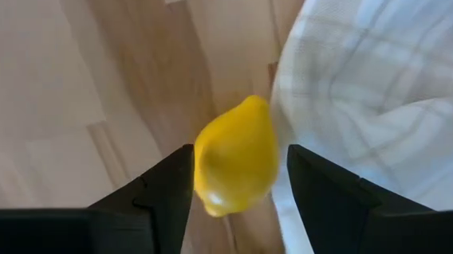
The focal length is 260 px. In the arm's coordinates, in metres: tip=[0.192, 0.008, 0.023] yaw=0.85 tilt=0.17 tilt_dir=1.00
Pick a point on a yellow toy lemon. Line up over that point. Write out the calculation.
Yellow toy lemon: at (237, 158)
Spot straight below the gripper: (241, 148)
Offset right in the picture ≈ -0.002 m
Offset up in the picture ≈ -0.005 m
Picture right, in the arm's axes = (cos(yaw), sin(yaw)) = (cos(0.85), sin(0.85)) = (0.660, 0.751)
Picture up, in the arm's axes = (-sin(yaw), cos(yaw)) = (-0.751, 0.660)
Move = offset right × picture right + offset up × picture up = -0.002 × (0.660, 0.751) + (-0.005) × (-0.751, 0.660) = (0.002, -0.005) m
New position = tip + move = (0.192, 0.008) + (0.002, -0.005) = (0.194, 0.003) m
Length of the move = √(0.002² + (-0.005)²) = 0.005 m
Lined up already (within 0.02 m)? 0.005 < 0.02, so yes
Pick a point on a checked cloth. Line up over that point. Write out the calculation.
Checked cloth: at (380, 87)
Spot straight below the gripper: (241, 148)
Offset right in the picture ≈ 0.079 m
Offset up in the picture ≈ 0.023 m
Picture right, in the arm's axes = (cos(yaw), sin(yaw)) = (cos(0.85), sin(0.85)) = (0.660, 0.751)
Picture up, in the arm's axes = (-sin(yaw), cos(yaw)) = (-0.751, 0.660)
Move = offset right × picture right + offset up × picture up = 0.079 × (0.660, 0.751) + 0.023 × (-0.751, 0.660) = (0.035, 0.075) m
New position = tip + move = (0.192, 0.008) + (0.035, 0.075) = (0.227, 0.083) m
Length of the move = √(0.035² + 0.075²) = 0.083 m
Lined up already (within 0.02 m)? 0.083 ≥ 0.02, so no
